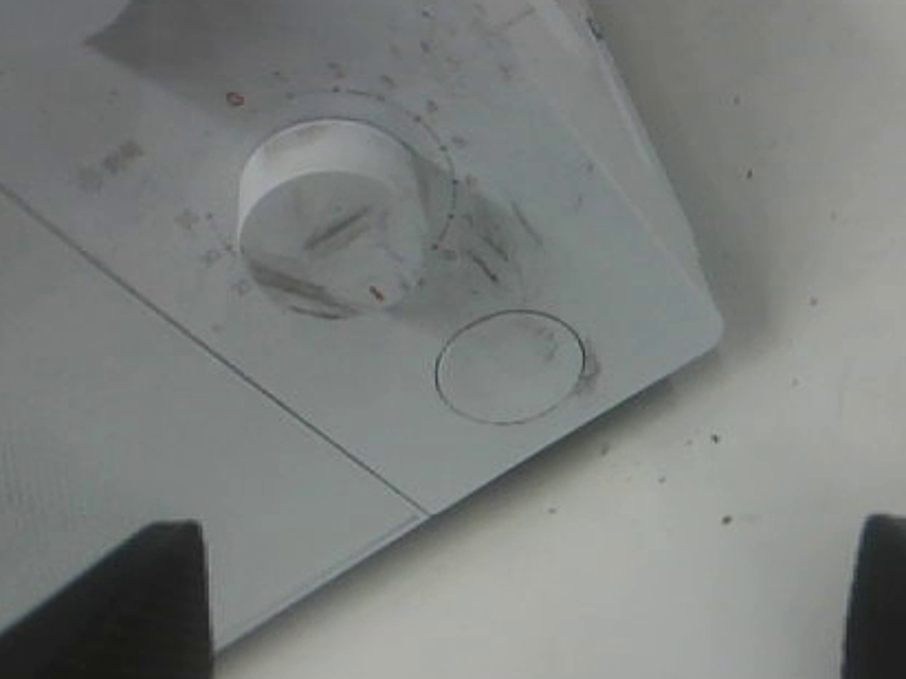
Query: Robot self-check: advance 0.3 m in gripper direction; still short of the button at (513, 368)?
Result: No.
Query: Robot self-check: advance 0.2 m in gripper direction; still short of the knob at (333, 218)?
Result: No.
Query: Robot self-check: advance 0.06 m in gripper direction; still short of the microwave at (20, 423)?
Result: Yes.
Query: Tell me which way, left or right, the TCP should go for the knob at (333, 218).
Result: left
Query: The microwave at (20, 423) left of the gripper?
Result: Yes.
